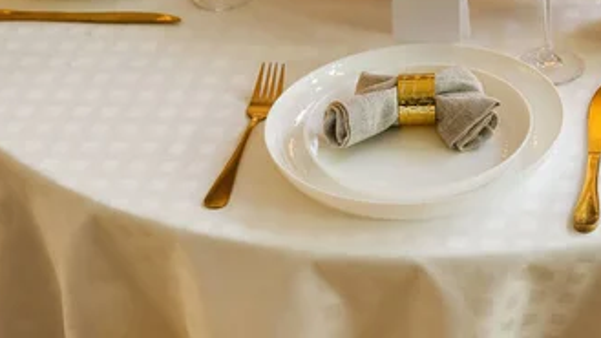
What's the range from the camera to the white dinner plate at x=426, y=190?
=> ~1.85 m
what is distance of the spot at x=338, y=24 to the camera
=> ~2.14 m
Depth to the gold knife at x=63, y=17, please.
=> ~2.16 m
